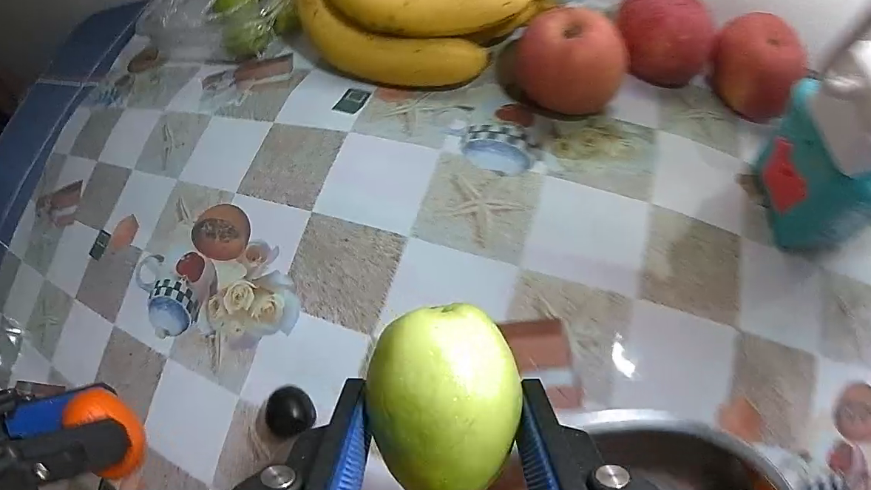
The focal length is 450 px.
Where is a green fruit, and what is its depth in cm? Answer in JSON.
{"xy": [445, 408], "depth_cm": 9.8}
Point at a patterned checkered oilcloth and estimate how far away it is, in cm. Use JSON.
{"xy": [367, 249], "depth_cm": 26.7}
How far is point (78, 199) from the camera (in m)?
0.331
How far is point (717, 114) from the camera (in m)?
0.271
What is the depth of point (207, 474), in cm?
23.3
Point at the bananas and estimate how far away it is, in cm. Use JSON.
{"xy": [419, 4], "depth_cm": 25.6}
